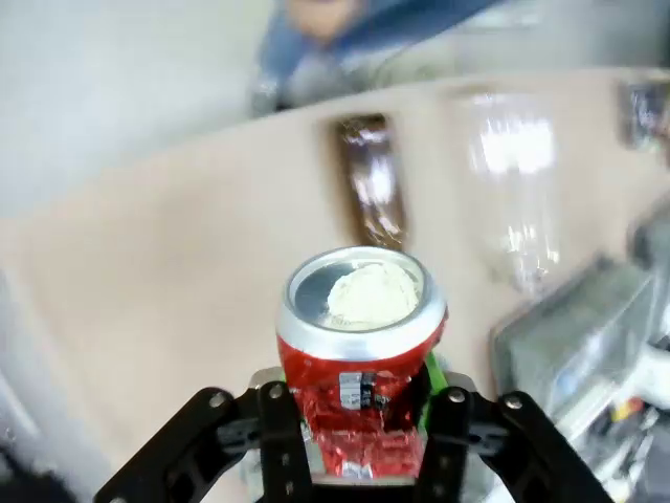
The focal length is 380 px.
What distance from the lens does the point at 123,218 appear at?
0.294 metres

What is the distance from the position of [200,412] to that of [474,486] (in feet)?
1.669

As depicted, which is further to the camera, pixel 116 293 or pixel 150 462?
pixel 116 293

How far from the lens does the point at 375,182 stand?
0.306 m

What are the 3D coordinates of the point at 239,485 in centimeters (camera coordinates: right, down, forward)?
(-11.1, 26.6, 37.7)

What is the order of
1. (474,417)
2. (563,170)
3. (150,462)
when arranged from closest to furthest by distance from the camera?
(150,462)
(474,417)
(563,170)

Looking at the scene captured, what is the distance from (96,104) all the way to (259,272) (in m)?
0.977

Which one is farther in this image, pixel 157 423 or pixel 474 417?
pixel 157 423

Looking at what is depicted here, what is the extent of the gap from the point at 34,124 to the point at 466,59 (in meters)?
1.522

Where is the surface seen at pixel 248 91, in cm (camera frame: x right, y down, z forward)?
(-26.0, -49.9, 105.4)

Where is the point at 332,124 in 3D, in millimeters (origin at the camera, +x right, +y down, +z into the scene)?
(-2, -120, 330)

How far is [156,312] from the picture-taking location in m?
0.322

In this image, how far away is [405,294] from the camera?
4.79 inches

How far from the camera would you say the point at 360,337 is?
108 millimetres

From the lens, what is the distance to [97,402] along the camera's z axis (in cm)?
31.9

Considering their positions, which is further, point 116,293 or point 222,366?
point 222,366

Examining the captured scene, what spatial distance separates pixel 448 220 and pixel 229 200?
22.6 centimetres

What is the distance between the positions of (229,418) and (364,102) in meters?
0.308

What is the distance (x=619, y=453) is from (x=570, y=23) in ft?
6.170

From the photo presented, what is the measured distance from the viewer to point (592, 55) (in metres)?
1.447

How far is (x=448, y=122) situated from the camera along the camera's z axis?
1.199 feet

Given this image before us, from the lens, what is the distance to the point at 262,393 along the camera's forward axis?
0.107 m

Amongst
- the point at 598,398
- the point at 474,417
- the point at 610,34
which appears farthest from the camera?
the point at 610,34
